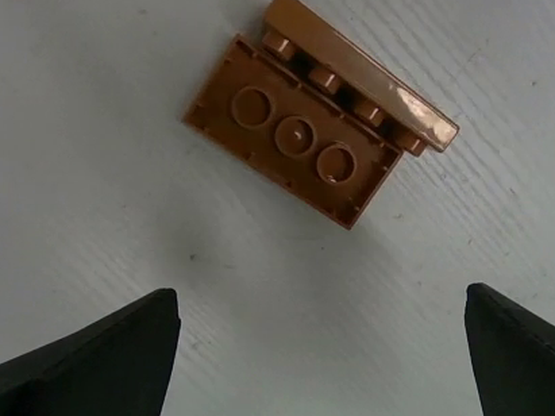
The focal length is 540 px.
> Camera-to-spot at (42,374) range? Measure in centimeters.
9.2cm
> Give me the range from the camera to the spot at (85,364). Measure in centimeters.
9.9cm
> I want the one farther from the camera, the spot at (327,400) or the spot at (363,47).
the spot at (327,400)
